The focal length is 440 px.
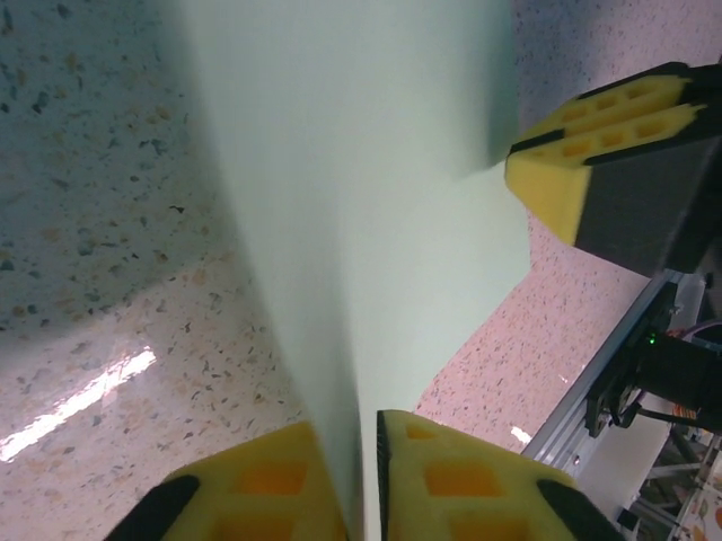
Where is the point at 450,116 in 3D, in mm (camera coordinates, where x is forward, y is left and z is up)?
(165, -34, 58)

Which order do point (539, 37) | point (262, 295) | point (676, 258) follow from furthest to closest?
1. point (539, 37)
2. point (676, 258)
3. point (262, 295)

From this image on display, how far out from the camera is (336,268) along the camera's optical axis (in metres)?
0.15

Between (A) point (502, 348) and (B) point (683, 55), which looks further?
(B) point (683, 55)

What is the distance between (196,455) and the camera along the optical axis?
5.19 inches

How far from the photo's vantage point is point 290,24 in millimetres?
113

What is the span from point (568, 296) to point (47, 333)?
0.29m

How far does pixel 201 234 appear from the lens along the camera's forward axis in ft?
0.37

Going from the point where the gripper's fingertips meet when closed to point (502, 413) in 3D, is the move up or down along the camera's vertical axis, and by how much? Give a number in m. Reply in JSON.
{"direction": "down", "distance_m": 0.058}

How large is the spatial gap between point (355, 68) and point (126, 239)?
0.264 feet

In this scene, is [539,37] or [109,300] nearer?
[109,300]

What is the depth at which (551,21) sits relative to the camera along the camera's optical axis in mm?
192

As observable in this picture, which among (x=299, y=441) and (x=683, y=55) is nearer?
(x=299, y=441)

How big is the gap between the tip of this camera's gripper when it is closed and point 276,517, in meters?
0.04

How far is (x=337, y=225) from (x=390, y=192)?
2.5 centimetres

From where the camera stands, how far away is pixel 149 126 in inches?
3.85

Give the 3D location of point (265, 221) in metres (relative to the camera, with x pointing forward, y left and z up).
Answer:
(0.125, 0.027, 0.014)

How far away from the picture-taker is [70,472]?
108 mm

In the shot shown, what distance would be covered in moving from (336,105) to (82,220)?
74mm

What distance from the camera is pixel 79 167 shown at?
0.09m

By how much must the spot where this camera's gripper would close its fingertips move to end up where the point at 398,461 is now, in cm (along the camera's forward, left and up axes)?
(-2.6, -0.5, 0.5)

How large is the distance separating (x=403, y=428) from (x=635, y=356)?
454mm

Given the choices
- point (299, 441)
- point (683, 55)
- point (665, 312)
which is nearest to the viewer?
point (299, 441)

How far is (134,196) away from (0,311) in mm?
35

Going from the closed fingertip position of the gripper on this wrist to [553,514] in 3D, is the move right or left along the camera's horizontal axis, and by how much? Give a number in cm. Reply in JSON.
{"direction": "right", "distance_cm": 2.3}

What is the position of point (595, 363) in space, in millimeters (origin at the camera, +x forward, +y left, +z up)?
(395, -212, -85)

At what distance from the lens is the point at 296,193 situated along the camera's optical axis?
129 mm
